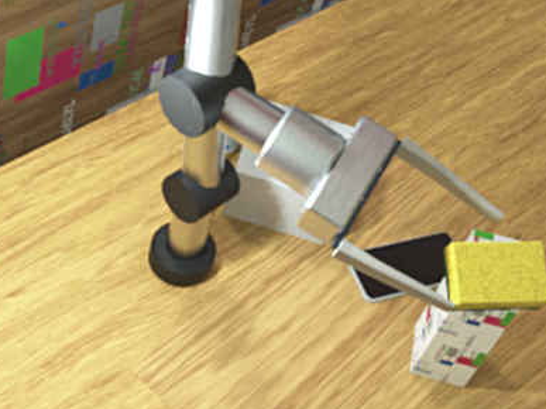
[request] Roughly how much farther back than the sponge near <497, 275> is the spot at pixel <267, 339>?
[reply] 1.2 feet
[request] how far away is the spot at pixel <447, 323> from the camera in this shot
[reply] 4.4 feet
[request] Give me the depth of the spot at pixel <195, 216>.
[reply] 4.4 feet
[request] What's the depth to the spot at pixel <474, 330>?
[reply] 4.5 feet
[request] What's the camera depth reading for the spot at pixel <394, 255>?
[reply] 5.1 feet
